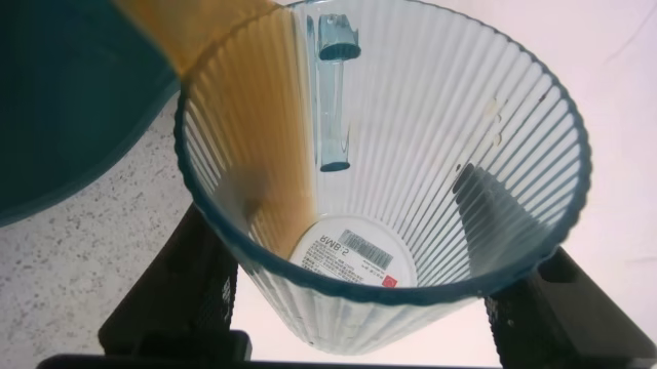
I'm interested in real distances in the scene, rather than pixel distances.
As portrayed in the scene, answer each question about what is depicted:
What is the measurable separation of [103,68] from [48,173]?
0.043m

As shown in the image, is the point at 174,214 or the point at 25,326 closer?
the point at 25,326

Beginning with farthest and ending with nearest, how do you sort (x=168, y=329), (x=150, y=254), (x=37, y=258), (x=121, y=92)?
1. (x=150, y=254)
2. (x=37, y=258)
3. (x=121, y=92)
4. (x=168, y=329)

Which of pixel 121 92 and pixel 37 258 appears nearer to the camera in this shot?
pixel 121 92

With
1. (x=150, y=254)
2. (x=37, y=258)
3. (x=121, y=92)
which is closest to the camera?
(x=121, y=92)

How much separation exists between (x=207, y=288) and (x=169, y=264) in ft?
0.038

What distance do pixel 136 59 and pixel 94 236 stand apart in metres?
0.159

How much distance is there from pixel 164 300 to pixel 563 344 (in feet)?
0.270

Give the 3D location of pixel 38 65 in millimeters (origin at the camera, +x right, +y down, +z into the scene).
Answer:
(-98, -42, 113)

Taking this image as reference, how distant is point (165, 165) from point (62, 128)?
162 mm

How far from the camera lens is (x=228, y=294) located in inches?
3.60

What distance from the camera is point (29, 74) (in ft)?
0.364

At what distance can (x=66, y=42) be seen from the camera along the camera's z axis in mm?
118

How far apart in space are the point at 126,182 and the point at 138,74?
0.138 meters

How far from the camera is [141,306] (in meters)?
0.068

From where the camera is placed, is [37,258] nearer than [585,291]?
No

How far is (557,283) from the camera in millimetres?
77

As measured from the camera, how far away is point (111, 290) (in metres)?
0.265

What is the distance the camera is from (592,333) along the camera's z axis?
0.067m

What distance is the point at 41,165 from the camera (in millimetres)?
101

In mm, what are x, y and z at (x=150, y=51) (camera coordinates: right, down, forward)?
(-68, -53, 127)

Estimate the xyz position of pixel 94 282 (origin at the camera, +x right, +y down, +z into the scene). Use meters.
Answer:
(-0.172, 0.070, 0.246)

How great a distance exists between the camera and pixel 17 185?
0.096 m
